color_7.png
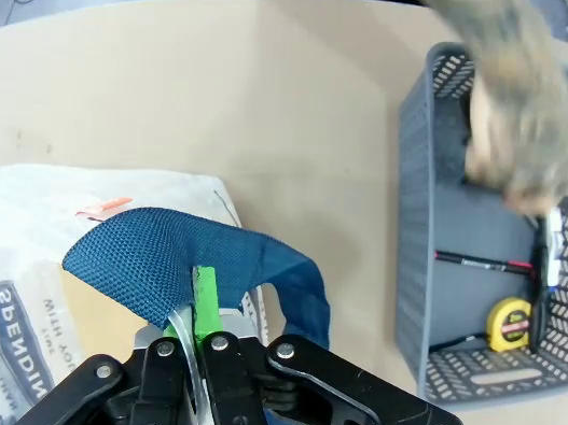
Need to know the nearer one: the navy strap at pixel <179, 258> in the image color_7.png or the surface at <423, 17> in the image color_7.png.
the navy strap at pixel <179, 258> in the image color_7.png

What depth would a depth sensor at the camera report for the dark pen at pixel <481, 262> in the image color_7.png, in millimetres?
321 mm

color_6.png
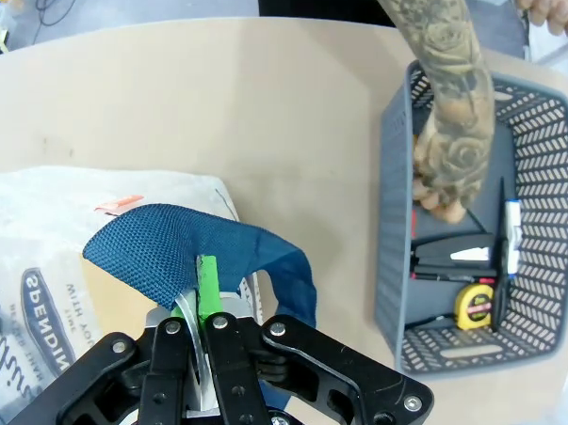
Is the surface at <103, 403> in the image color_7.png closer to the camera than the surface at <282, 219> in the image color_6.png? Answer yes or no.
yes

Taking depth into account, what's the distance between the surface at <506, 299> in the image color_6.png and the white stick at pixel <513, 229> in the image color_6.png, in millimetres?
77 mm

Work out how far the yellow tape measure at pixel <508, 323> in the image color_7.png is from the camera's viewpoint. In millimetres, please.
315 mm

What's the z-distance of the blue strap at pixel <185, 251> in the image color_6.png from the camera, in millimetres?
134 mm

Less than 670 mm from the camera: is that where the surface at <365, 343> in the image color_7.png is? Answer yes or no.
yes

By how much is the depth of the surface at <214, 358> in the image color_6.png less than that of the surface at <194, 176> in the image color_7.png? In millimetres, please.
244 mm

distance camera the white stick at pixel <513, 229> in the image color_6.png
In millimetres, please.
303 mm

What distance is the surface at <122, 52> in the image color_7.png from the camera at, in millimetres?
333 mm

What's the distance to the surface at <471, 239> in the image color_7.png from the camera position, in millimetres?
328 mm

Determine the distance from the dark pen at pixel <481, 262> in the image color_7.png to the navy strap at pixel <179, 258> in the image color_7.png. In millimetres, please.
286 mm

